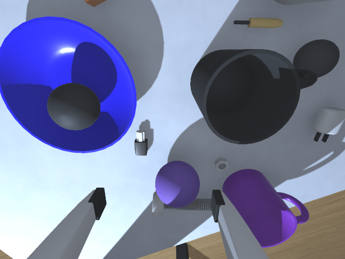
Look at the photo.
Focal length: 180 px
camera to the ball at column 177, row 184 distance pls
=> 23.5 cm.
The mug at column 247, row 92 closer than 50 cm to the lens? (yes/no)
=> Yes.
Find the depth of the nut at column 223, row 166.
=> 29.1 cm.
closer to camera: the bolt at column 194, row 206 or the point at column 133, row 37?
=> The point at column 133, row 37.
